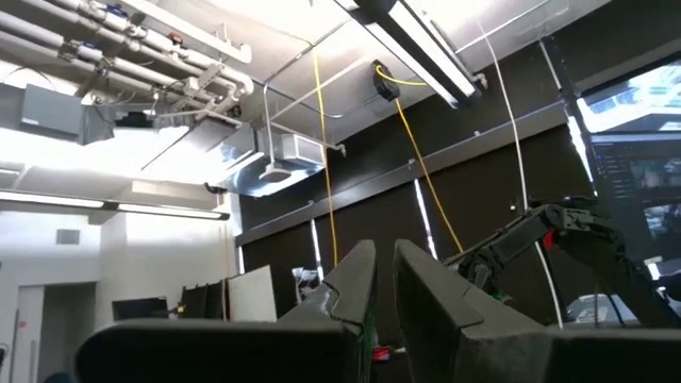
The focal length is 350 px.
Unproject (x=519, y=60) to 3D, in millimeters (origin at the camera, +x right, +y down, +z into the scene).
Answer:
(1555, -1193, 3016)

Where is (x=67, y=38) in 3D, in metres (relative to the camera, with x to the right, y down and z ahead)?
(-1.655, -0.938, 2.043)

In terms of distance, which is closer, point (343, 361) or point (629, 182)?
point (343, 361)

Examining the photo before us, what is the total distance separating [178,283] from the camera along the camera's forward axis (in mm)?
4443

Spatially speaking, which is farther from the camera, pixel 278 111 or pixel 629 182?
pixel 278 111

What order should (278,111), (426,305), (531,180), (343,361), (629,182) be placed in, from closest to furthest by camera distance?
(343,361) → (426,305) → (629,182) → (531,180) → (278,111)

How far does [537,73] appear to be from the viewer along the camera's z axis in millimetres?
2920

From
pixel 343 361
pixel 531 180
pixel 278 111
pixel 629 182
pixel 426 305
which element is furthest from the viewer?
pixel 278 111

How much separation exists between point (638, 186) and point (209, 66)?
8.254 feet

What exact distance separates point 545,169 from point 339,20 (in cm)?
202.0

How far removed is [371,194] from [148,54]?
2.326 m

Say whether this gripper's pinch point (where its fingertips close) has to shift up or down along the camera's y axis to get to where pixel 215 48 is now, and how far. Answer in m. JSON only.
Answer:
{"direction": "up", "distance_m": 0.992}

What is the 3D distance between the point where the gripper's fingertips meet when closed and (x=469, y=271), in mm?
404

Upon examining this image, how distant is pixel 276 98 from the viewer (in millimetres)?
3159

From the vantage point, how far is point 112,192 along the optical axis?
3922 mm

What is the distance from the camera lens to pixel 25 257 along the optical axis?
394.6 cm

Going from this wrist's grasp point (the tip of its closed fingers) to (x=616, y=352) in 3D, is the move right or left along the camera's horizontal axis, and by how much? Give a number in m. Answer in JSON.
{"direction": "right", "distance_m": 0.017}

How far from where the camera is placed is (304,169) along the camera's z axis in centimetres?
391.4

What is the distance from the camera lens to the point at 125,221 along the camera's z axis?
4.255 metres

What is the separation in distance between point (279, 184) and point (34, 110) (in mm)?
2335

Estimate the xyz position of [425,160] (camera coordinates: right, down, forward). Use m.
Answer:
(0.799, -0.344, 3.383)

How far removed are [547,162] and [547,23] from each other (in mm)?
1103

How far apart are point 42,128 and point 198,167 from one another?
1.649 m

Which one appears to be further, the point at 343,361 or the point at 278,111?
the point at 278,111

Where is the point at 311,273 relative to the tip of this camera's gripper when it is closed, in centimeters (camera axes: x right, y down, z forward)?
(-39.6, 91.9, 399.7)

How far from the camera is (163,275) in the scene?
435.4cm

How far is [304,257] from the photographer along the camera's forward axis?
13.709 feet
